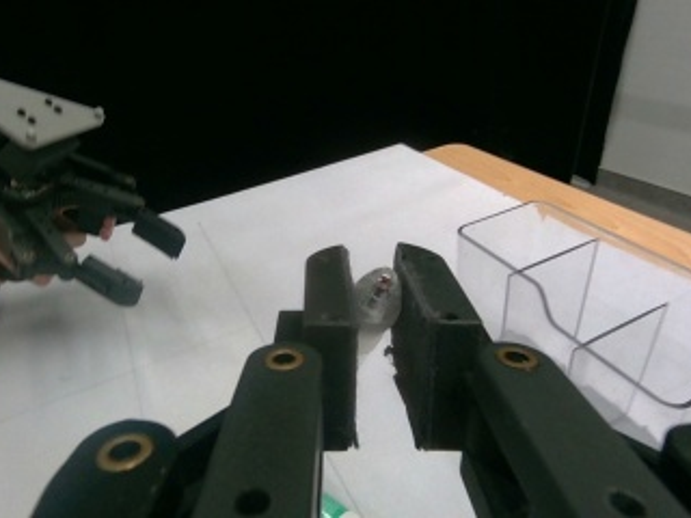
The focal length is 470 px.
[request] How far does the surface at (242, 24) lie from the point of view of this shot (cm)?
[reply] ~92.3 centimeters.
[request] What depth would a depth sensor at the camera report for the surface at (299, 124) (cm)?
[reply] ~107.4 centimeters.
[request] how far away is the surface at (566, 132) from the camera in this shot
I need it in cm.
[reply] ~129.3 centimeters.
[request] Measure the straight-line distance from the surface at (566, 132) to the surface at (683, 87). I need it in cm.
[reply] ~54.1 centimeters.
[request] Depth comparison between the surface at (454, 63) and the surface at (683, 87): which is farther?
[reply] The surface at (683, 87).
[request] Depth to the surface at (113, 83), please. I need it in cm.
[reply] ~83.1 centimeters.
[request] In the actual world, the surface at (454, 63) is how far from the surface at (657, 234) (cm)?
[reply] ~95.0 centimeters.
